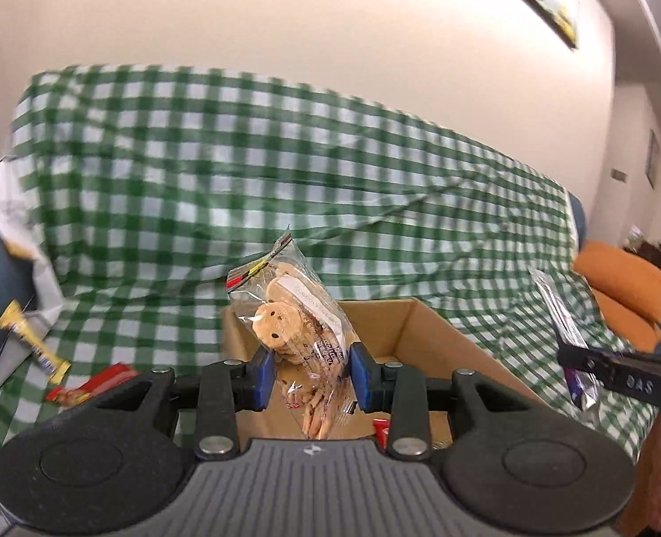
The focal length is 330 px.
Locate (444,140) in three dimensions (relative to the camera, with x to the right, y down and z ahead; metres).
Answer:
(0.295, -0.327, 0.766)

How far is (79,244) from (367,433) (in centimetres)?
53.3

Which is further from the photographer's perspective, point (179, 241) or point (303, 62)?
point (303, 62)

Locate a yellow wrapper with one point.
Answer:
(33, 344)

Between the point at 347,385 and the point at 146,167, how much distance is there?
0.496 m

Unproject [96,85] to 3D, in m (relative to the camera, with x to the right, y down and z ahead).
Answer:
(-0.424, -0.339, 0.418)

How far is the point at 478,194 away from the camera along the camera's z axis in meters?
0.823

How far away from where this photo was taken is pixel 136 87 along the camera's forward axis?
0.454m

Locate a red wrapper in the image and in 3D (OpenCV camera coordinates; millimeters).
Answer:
(92,383), at (-290, 143, 309)

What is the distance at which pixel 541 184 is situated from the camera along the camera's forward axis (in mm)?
1011

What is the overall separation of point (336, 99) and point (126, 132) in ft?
1.381

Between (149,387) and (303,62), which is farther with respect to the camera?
(303,62)

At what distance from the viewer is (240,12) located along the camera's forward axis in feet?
1.837

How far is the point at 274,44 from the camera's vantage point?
619 millimetres

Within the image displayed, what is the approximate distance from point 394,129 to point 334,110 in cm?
15.1

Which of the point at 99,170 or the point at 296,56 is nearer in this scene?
the point at 99,170

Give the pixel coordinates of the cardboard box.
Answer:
(416,328)

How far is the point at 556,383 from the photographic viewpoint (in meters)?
0.558

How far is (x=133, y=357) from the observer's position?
15.12 inches

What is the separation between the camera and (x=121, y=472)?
45 mm
